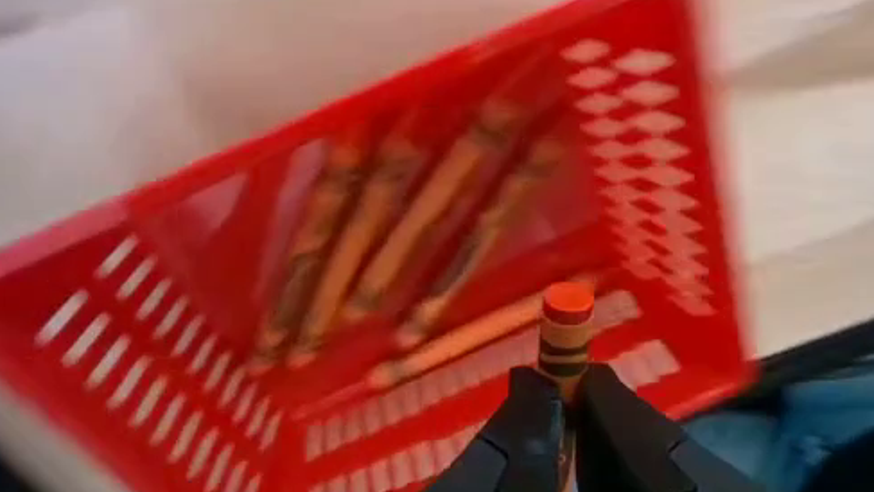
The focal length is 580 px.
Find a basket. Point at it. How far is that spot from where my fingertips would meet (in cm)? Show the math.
Where the fingertips would meet: at (565, 395), depth ~ 11.0 cm
Basket: at (203, 273), depth ~ 17.0 cm
Forward = object depth - fingertip depth = 17.0 - 11.0 = 6.0 cm
Right of the fingertips ~ -10.0 cm
Down from the fingertips ~ -2.5 cm
Straight-line distance = sqrt(forward**2 + right**2 + down**2) = sqrt(6.0**2 + (-10.0)**2 + (-2.5)**2) = 11.9 cm
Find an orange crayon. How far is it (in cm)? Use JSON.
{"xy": [566, 333], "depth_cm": 9.2}
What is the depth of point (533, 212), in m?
0.185
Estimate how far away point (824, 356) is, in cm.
25.8
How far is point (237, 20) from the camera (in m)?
0.141
